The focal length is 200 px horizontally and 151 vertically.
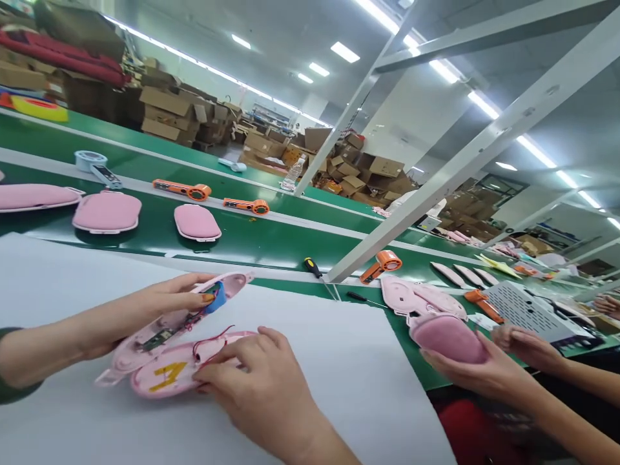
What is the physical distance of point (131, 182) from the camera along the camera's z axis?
0.615m

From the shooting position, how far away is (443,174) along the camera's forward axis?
36.7cm

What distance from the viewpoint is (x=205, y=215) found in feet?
1.893

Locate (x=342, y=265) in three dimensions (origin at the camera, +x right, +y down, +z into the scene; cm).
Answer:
(8.8, 11.6, 54.1)

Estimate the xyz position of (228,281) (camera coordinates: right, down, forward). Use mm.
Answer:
(-128, 102, 325)

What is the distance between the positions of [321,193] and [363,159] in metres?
2.633

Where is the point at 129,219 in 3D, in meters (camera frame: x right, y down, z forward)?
(-0.409, -0.038, 0.474)

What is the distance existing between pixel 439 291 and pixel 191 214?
87.1cm

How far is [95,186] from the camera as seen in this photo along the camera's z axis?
61.5 centimetres

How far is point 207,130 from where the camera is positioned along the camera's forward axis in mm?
3555

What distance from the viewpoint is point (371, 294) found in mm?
652

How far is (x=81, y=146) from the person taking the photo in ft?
2.420

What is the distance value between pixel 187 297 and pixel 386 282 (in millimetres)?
596

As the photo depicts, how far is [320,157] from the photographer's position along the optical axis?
100.5 cm

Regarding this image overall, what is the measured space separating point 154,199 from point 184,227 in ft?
0.699

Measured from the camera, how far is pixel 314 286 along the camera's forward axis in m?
0.540
